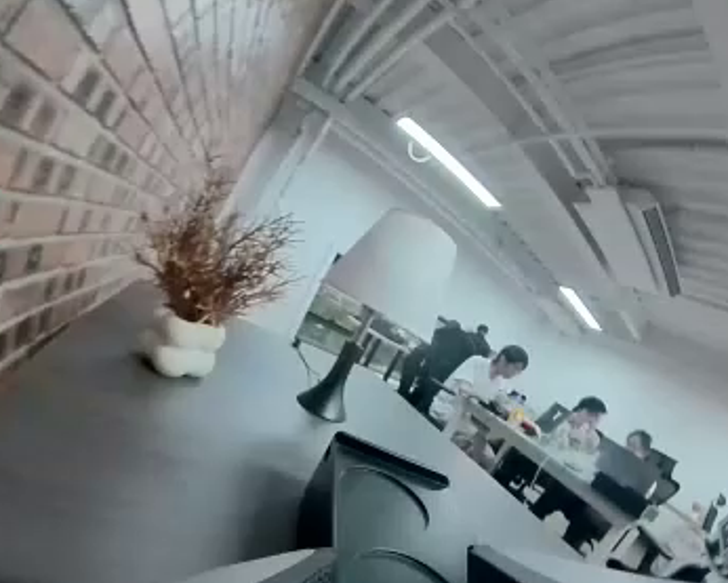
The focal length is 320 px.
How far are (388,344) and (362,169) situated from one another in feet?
6.704

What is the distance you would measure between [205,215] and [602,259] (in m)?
3.791

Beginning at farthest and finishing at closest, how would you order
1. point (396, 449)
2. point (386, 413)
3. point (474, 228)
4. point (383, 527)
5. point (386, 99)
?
point (474, 228) > point (386, 99) > point (386, 413) > point (396, 449) > point (383, 527)

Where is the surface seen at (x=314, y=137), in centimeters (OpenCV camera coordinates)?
(-52.0, -161.2, 334.5)

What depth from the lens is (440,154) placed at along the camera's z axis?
105.01 inches

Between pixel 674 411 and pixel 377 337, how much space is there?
3.898 m

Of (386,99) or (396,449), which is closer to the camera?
(396,449)

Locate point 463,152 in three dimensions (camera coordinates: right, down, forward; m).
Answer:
(0.937, -1.395, 3.057)

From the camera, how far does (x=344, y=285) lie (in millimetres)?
483

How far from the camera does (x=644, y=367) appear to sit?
10.650ft

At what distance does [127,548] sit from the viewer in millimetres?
138

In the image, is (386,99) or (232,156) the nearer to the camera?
(232,156)

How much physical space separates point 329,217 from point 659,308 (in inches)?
164.64

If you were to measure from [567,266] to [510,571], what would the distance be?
14.217 ft

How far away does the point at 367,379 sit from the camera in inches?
37.83

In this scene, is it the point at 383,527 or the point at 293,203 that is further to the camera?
the point at 293,203

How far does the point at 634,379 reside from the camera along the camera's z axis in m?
3.257

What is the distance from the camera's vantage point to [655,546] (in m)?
0.744

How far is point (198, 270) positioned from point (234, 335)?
0.383 metres

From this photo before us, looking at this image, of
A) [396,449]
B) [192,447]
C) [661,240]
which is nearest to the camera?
[192,447]

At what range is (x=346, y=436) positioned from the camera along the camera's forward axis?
282 mm

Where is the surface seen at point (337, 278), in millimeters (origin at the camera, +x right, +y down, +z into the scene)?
(-40, -20, 496)

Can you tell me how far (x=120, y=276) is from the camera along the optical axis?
2.897ft
